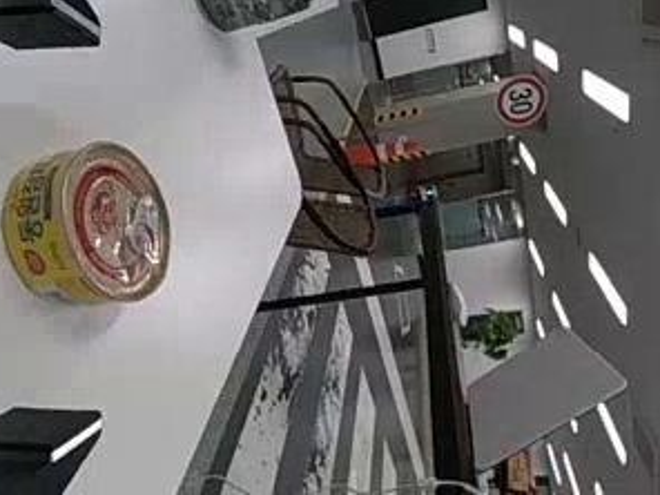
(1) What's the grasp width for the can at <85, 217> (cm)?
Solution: 8.0
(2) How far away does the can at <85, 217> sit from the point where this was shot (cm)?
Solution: 21.1
